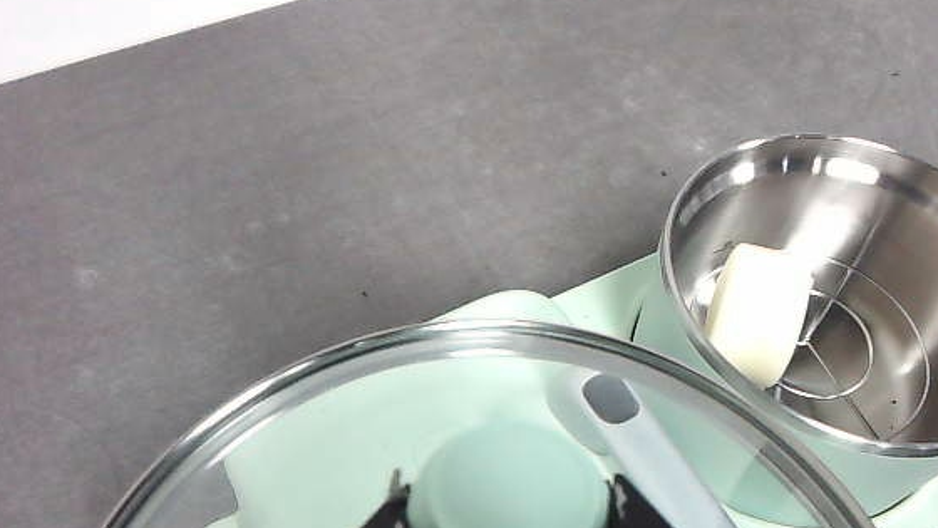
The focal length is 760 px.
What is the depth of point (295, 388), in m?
0.167
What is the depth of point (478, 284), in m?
0.471
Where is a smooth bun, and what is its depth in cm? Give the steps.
Pixel: (762, 312)
Endpoints: (710, 301), (801, 326)
Apparent size = sqrt((801 - 710)^2 + (326 - 301)^2) = 94 px
Real size: about 3.9 cm
Depth = focal length * real size / apparent size = 760 * 3.9 / 94 = 31.5 cm
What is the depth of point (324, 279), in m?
0.466
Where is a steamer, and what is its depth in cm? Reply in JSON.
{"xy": [855, 299], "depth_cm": 37.3}
